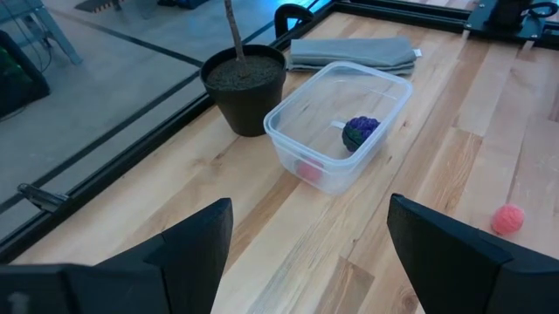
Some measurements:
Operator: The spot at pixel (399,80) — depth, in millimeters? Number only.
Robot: 357
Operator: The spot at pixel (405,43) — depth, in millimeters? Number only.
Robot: 549
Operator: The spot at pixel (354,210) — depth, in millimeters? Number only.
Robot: 338
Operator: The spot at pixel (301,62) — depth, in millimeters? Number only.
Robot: 532
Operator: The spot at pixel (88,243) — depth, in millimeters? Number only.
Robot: 340
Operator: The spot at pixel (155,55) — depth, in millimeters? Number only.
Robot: 2493
